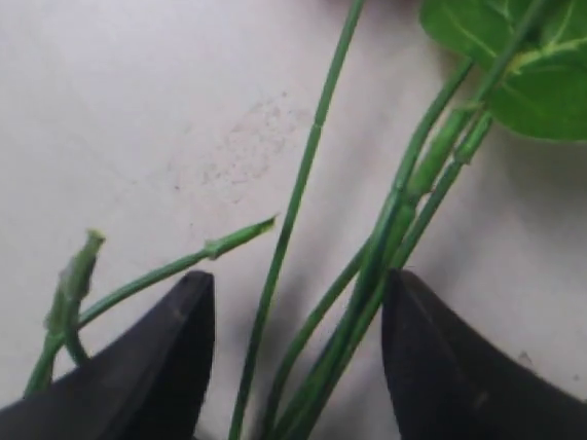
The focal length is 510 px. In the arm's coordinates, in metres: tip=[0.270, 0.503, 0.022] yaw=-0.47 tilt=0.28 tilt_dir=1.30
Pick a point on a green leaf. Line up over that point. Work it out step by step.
Green leaf: pixel (536, 49)
Where the gripper would land: (304, 272)
Error right in the image ≈ 0.049 m
Error up in the image ≈ 0.060 m
Image right, in the arm's axes = (cos(yaw), sin(yaw)) = (cos(-0.47), sin(-0.47)) = (0.892, -0.453)
Image up, in the arm's axes = (-sin(yaw), cos(yaw)) = (0.453, 0.892)
Move = error right × image right + error up × image up = 0.049 × (0.892, -0.453) + 0.060 × (0.453, 0.892) = (0.071, 0.031) m
Goal = tip + move = (0.270, 0.503) + (0.071, 0.031) = (0.341, 0.534) m
Length of the move = √(0.071² + 0.031²) = 0.077 m
Lined up to begin with (within 0.02 m)? 0.077 ≥ 0.02, so no
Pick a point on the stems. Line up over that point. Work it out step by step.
Stems: pixel (388, 244)
Where the gripper would land: (304, 272)
Error right in the image ≈ 0.023 m
Error up in the image ≈ 0.010 m
Image right, in the arm's axes = (cos(yaw), sin(yaw)) = (cos(-0.47), sin(-0.47)) = (0.892, -0.453)
Image up, in the arm's axes = (-sin(yaw), cos(yaw)) = (0.453, 0.892)
Move = error right × image right + error up × image up = 0.023 × (0.892, -0.453) + 0.010 × (0.453, 0.892) = (0.025, -0.001) m
Goal = tip + move = (0.270, 0.503) + (0.025, -0.001) = (0.295, 0.502) m
Length of the move = √(0.025² + (-0.001)²) = 0.025 m
Lined up to begin with (within 0.02 m)? 0.025 ≥ 0.02, so no
